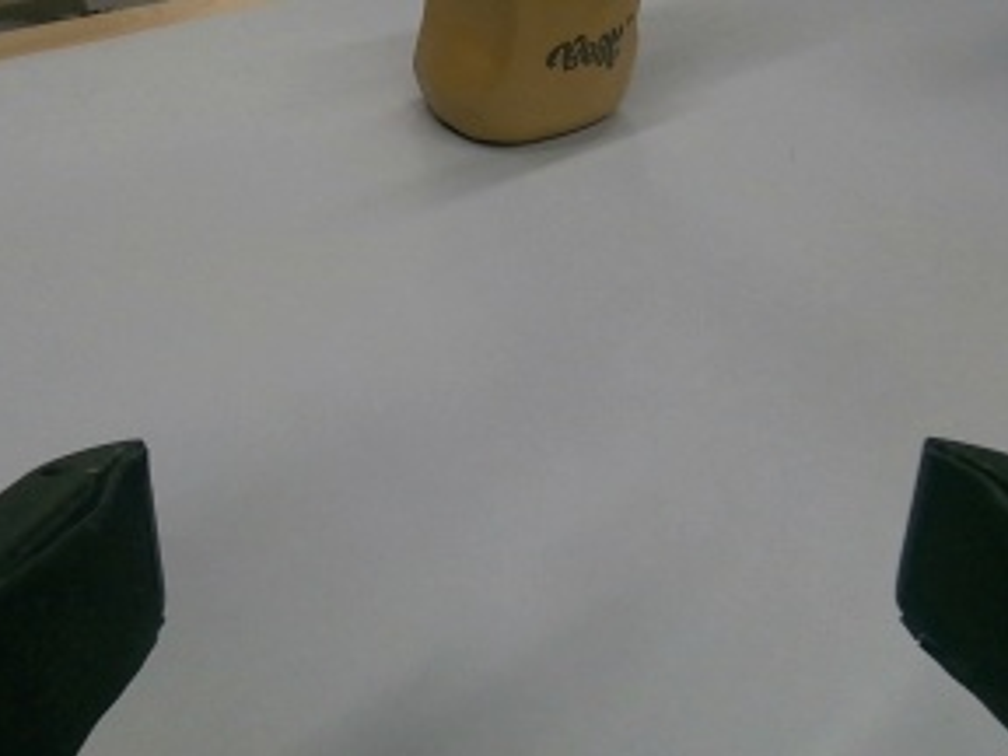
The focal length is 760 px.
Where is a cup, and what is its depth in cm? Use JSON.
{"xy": [523, 64], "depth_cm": 26.1}
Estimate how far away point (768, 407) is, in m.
0.195
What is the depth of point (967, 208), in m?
0.266
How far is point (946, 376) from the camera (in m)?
0.205
